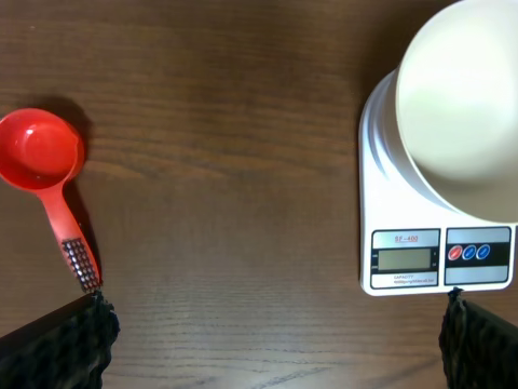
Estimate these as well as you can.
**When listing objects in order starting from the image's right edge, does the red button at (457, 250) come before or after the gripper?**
before

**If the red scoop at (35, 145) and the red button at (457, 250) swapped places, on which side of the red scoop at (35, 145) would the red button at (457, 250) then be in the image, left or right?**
left

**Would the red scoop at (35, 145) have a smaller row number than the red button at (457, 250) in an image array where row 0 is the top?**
yes

